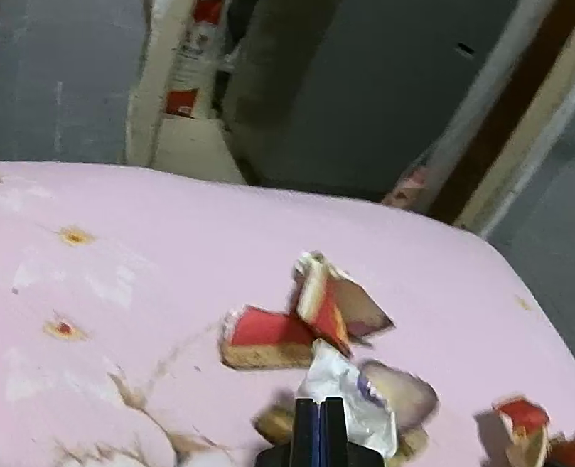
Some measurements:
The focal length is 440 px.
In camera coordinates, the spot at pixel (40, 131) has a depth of 0.520 m.
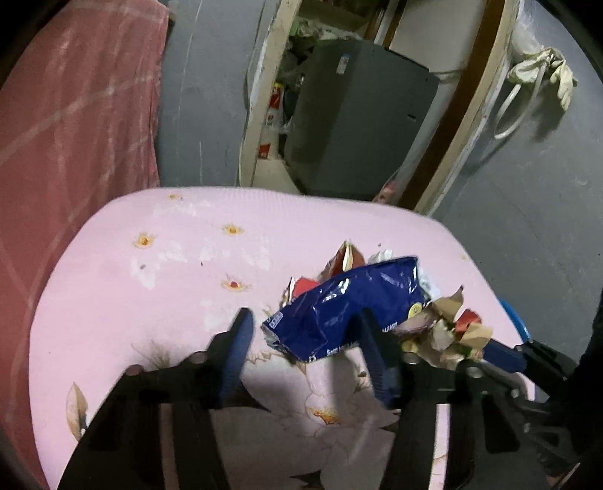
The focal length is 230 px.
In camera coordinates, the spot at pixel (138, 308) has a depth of 0.107 m.
